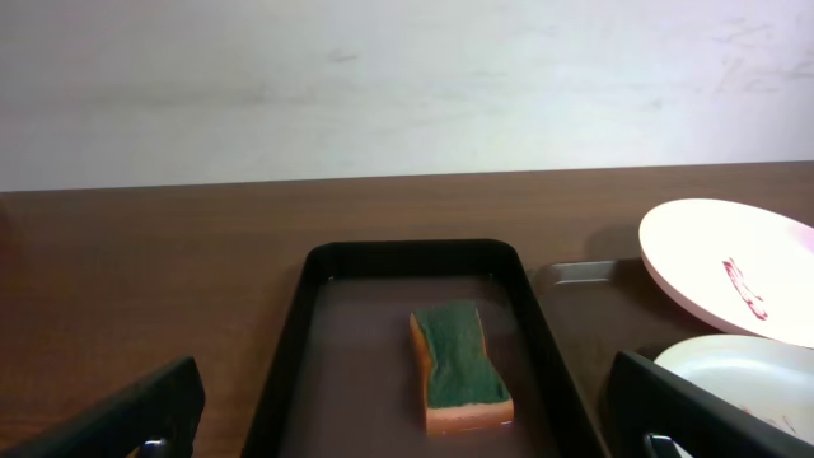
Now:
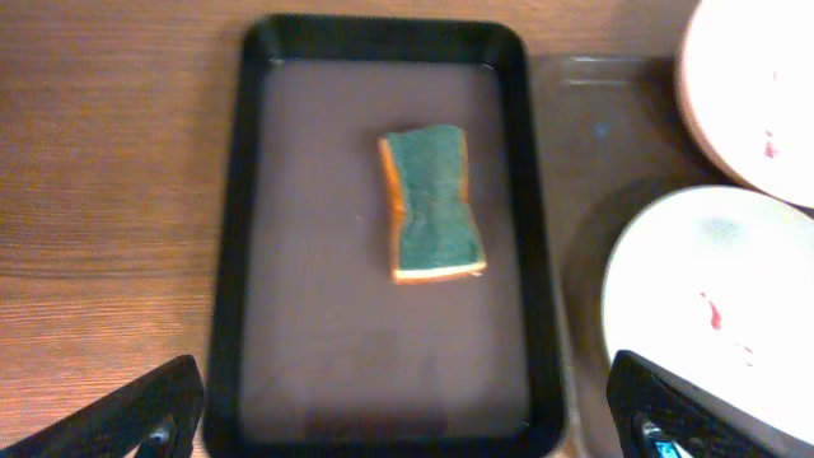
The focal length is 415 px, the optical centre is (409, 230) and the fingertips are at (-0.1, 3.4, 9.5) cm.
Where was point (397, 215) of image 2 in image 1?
[425, 369]
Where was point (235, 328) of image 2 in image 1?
out of view
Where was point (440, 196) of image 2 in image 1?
[462, 346]
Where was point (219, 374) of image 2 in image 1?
out of view
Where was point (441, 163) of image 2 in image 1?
[461, 323]
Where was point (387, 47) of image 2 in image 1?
[415, 265]
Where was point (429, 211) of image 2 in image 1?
[453, 358]
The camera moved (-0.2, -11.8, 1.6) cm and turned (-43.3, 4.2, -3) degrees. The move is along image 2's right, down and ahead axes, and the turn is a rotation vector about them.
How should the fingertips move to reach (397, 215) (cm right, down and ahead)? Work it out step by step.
In image 1: (425, 369)
Lens distortion: small
Corrected for the turn = (425, 369) rotated by (43.3, -4.2, 3) degrees = (394, 38)
Parallax in y = 38 - 215 = -177 px
Pixels from centre = 38 - 230 = -192 px
Depth = (focal length * move down - pixels from centre * move ahead) / parallax = (415 * (-11.8) - (-192) * 1.6) / (-177) = (-4897 - (-307.2)) / (-177) = -4589.8 / (-177) = 25.9 cm
Right of the camera = (x - centre x) * depth / focal length = (397 - 409) * 25.9 / 415 = -0.7 cm
Down from the camera = (y - centre y) * depth / focal length = (215 - 230) * 25.9 / 415 = -0.9 cm
From the fingertips = (right, down, depth) - fingertips = (-0.7, -0.9, 25.9) - (-0.1, 3.4, 9.5) = (-0.6, -4.3, 16.4) cm
Between the fingers? no
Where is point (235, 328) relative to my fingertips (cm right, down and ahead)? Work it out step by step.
In image 1: out of view, so can't triangulate
Estimated depth ~ 24.5 cm
Right of the camera = (x - centre x) * depth / focal length = (235 - 409) * 24.5 / 415 = -10.3 cm
Down from the camera = (y - centre y) * depth / focal length = (328 - 230) * 24.5 / 415 = 5.8 cm
From the fingertips = (right, down, depth) - fingertips = (-10.3, 5.8, 24.5) - (-0.1, 3.4, 9.5) = (-10.2, 2.4, 15.0) cm
Between the fingers? no
